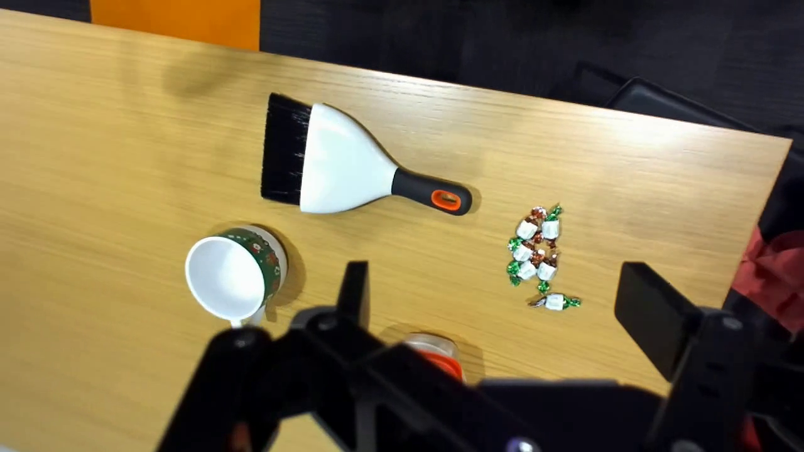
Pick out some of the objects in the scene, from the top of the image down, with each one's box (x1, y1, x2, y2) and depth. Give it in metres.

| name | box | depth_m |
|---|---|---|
| black and white brush | [261, 93, 472, 215] | 0.615 |
| wrapped candy | [516, 216, 538, 240] | 0.567 |
| wrapped candy | [541, 219, 560, 240] | 0.561 |
| white mug | [185, 225, 288, 328] | 0.687 |
| wrapped candy | [512, 240, 535, 262] | 0.580 |
| wrapped candy | [537, 261, 557, 281] | 0.578 |
| wrapped candy | [516, 261, 537, 281] | 0.585 |
| wrapped candy | [529, 293, 581, 311] | 0.586 |

